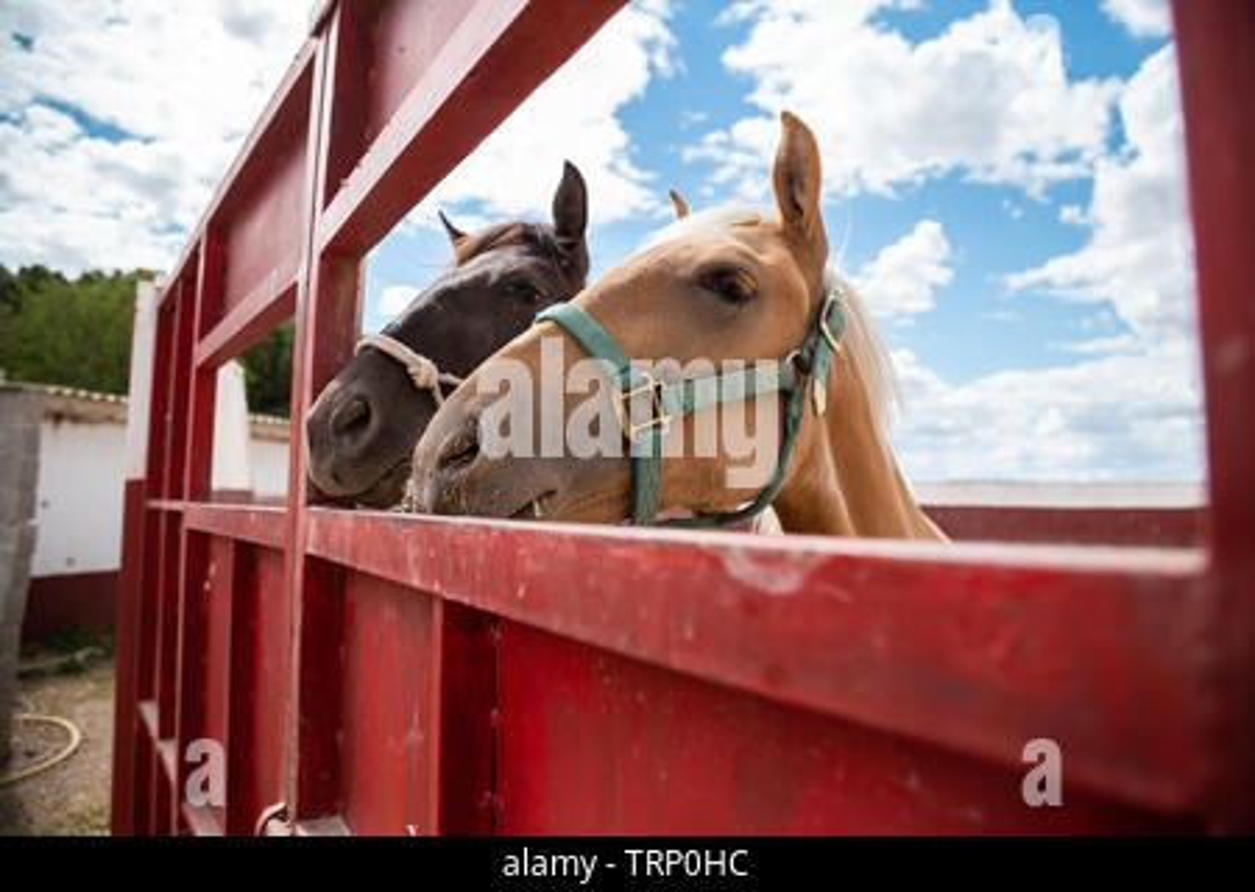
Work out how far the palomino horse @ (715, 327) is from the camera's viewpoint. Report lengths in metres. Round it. 1.01 metres
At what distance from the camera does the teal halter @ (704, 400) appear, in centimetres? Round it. 98 centimetres
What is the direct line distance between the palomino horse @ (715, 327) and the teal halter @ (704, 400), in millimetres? 101 millimetres
